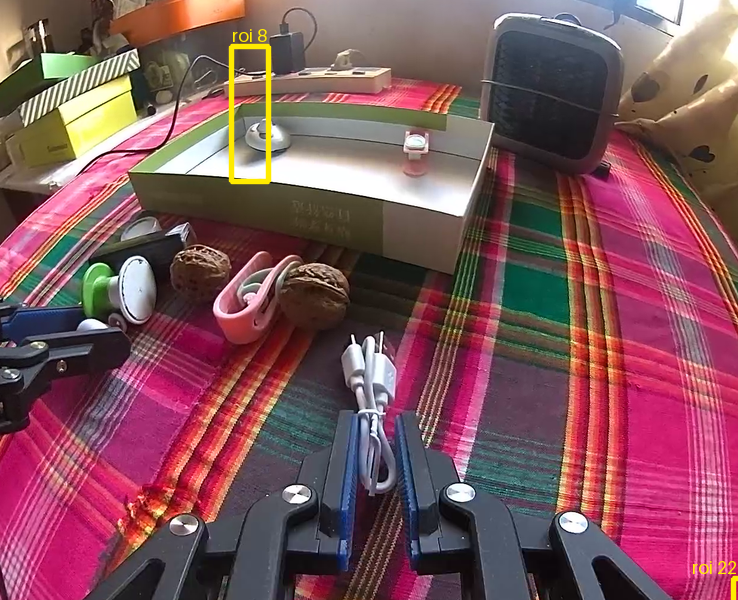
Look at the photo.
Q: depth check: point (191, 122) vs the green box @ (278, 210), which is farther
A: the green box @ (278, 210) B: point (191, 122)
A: B
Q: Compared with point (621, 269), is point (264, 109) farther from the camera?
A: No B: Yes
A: B
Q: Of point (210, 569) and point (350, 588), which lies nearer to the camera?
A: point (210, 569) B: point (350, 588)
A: A
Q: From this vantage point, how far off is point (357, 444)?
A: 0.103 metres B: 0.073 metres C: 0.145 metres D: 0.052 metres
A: A
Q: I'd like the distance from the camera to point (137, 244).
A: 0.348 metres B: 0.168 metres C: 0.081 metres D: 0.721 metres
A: B
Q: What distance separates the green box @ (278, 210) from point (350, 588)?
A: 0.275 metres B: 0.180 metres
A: B
